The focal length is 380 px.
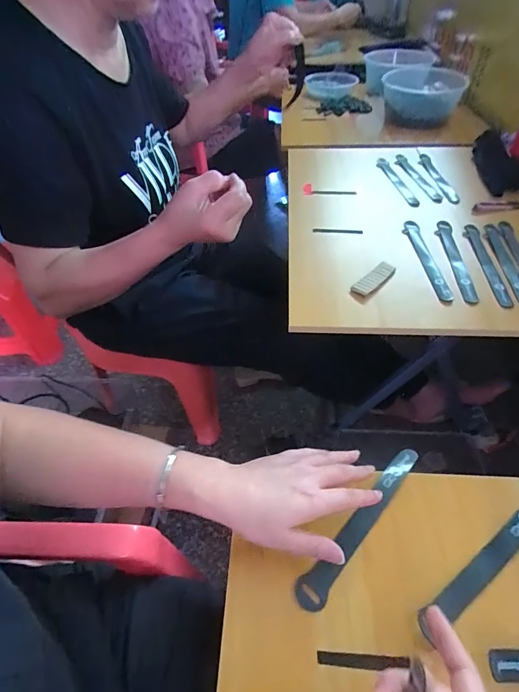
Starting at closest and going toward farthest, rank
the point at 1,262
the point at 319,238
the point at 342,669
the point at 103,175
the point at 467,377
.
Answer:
the point at 342,669 < the point at 103,175 < the point at 319,238 < the point at 467,377 < the point at 1,262

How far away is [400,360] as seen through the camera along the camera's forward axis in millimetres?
762

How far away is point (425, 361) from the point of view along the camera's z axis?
76.8 centimetres

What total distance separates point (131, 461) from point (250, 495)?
10.4 cm

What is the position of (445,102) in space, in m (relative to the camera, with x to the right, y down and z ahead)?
(0.656, -0.860, 1.328)

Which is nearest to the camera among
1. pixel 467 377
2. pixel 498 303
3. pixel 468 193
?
pixel 498 303

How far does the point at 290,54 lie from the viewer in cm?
90.8

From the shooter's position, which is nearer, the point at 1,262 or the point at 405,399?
the point at 405,399

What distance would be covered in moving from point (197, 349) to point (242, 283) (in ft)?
0.51

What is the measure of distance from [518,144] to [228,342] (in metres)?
0.93

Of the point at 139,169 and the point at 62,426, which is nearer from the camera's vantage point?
the point at 62,426

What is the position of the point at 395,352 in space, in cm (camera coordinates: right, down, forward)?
(26.9, 1.3, 74.3)

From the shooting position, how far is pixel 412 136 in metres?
1.31

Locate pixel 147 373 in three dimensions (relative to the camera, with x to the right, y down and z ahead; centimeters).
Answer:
(-32.3, 8.0, 108.6)

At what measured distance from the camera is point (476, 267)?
23.99 inches

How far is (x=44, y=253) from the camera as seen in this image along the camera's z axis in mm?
513

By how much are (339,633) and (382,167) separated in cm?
91.2

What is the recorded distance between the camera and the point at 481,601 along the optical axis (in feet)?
1.13

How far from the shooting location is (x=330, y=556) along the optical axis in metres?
0.32

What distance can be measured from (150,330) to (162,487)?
0.42 meters

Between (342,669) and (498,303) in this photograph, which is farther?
(498,303)

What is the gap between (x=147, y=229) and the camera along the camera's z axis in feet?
1.53

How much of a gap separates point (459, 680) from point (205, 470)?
0.21 meters
